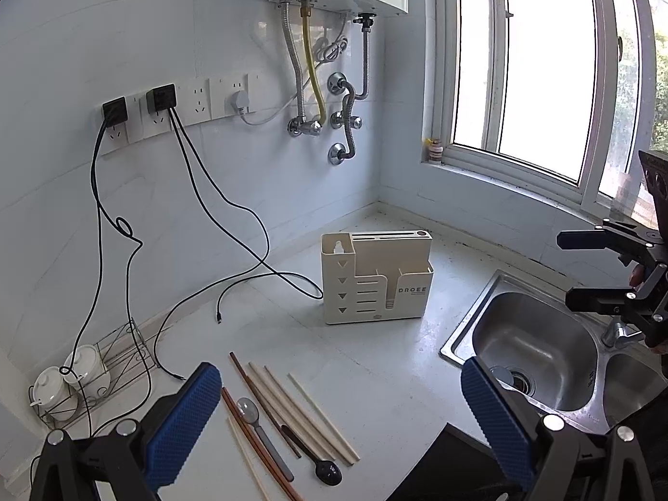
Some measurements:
Prompt: Please work out how wide the cream utensil holder at [376, 278] is.
A. 420 millimeters B. 207 millimeters
Response: B.

Prompt: Give me the range from the camera to the black spoon at [321, 466].
A. 362 millimeters B. 526 millimeters
Response: A.

Prompt: What's the distance from my viewpoint to the metal spoon at [248, 411]?
A. 793 millimeters B. 427 millimeters C. 230 millimeters
Response: B.

Prompt: Check which of the cream utensil holder at [376, 278] and the steel sink at [535, 345] is farther from the camera.
A. the cream utensil holder B. the steel sink
Response: B.

